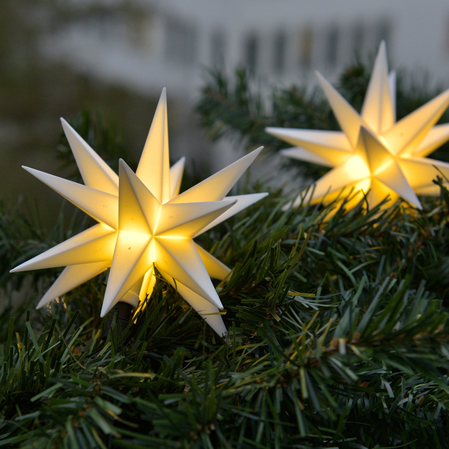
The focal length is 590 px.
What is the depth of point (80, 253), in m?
0.248
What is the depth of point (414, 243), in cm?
29.3
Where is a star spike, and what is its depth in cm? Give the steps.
Location: (157, 155)
Edge pixels: (155, 197), (164, 87)
Size in the image = √((164 - 155)² + (197 - 87)²) = 110 px
Real size ≈ 4.9 cm
Depth = focal length · real size / size in the image = 590 · 4.9 / 110 = 26.3 cm
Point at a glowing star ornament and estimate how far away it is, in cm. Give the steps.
Location: (143, 225)
Edge pixels: (11, 270), (266, 195)
Size in the image = √((266 - 11)² + (270 - 195)²) = 266 px
Real size ≈ 11.2 cm
Depth = focal length · real size / size in the image = 590 · 11.2 / 266 = 24.8 cm
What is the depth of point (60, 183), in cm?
24.6
